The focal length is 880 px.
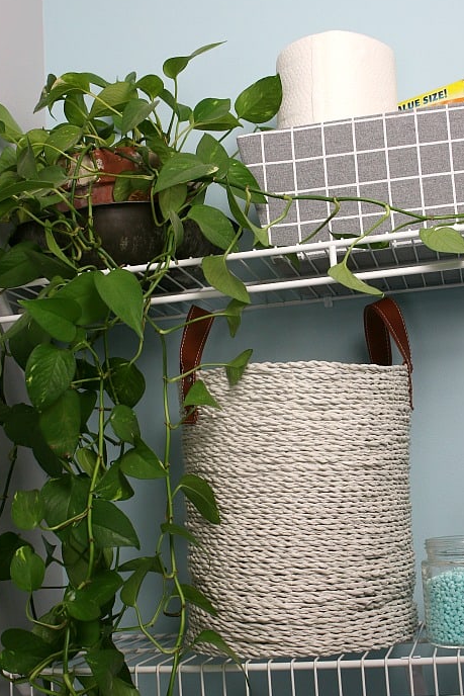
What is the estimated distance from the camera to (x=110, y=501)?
91 cm

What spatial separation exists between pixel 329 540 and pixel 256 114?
48cm

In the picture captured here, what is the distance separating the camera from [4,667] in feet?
2.81

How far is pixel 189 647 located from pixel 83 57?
0.89 metres

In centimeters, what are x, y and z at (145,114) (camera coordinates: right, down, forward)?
(-9, -24, 91)

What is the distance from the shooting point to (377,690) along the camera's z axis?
3.67ft

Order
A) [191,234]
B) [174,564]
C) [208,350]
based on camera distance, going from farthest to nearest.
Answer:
1. [208,350]
2. [191,234]
3. [174,564]

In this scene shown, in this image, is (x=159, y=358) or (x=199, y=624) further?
(x=159, y=358)

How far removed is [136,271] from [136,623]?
0.50 m

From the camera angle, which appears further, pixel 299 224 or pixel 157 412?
pixel 157 412

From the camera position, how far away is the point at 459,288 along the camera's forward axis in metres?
1.14

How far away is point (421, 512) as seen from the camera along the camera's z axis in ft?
3.70

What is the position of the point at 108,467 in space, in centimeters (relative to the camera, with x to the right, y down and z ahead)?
(-14, 13, 97)

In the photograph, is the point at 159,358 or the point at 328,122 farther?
the point at 159,358

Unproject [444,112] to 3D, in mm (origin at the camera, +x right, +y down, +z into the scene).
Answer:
(227, -252, 937)

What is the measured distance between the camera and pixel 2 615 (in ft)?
3.60

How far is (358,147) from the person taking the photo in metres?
0.97

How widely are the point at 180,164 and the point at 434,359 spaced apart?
0.45 m

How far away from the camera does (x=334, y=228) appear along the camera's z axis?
38.3 inches

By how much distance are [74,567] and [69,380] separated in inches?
7.7

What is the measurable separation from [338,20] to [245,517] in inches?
28.5

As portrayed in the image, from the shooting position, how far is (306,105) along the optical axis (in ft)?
3.37

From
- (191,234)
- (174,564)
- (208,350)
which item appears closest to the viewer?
(174,564)
